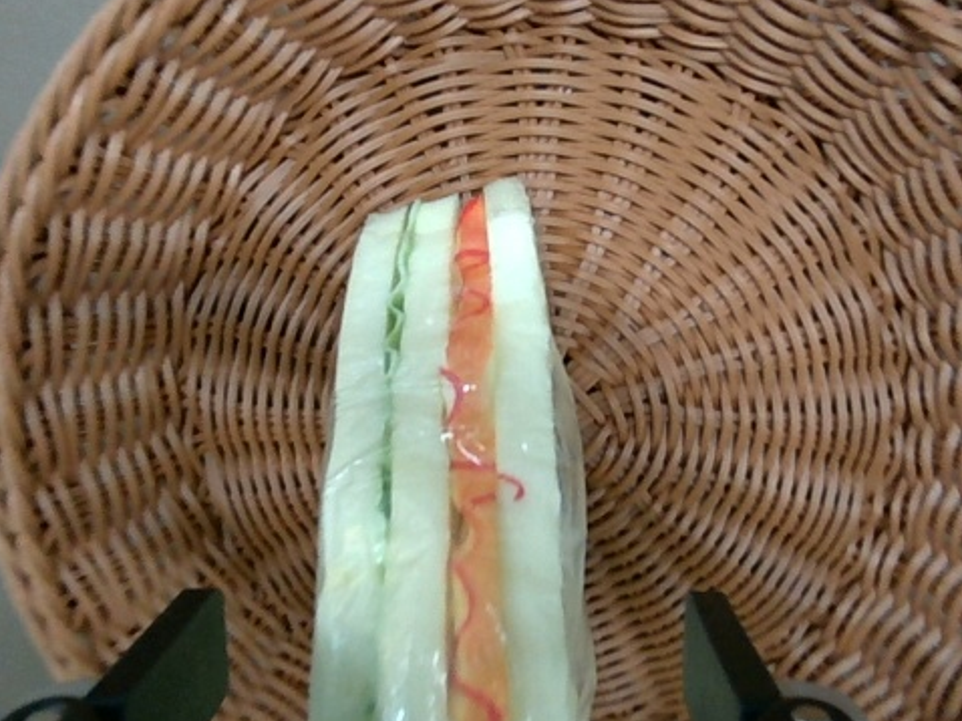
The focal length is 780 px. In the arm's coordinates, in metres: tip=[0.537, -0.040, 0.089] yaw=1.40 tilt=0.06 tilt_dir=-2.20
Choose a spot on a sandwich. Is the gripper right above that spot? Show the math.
Sandwich: pixel (453, 546)
Where the gripper would land: (460, 602)
Gap right in the picture ≈ 0.001 m
Gap up in the picture ≈ 0.017 m
Picture right, in the arm's axes = (cos(yaw), sin(yaw)) = (cos(1.40), sin(1.40)) = (0.170, 0.985)
Picture up, in the arm's axes = (-sin(yaw), cos(yaw)) = (-0.985, 0.170)
Move = gap right × picture right + gap up × picture up = 0.001 × (0.170, 0.985) + 0.017 × (-0.985, 0.170) = (-0.017, 0.004) m
Target = tip + move = (0.537, -0.040) + (-0.017, 0.004) = (0.520, -0.036) m
Length of the move = √((-0.017)² + 0.004²) = 0.017 m
Lined up (within 0.02 m)? 0.017 < 0.02, so yes
